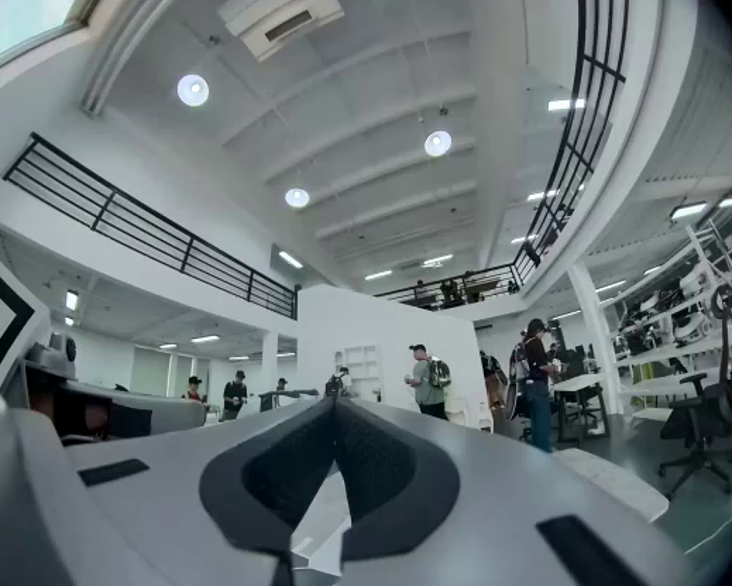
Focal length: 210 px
As far as I can tell, the point at 323,182 is 5.0m from the camera.
As far as I can tell, the point at 154,374 is 4.7m from the camera.
As far as I can tell, the point at 193,194 is 3.0m from the camera.
As far as I can tell, the point at 186,201 is 2.9m from the camera.
As far as I can tell, the point at 339,277 is 7.8m from the camera.
As far as I can tell, the point at 453,405 is 3.2m from the camera.
Measured point to point, the point at 154,374 and the point at 429,161 are 10.2m apart.
The distance between the lens and the point at 429,161 is 4.8m.
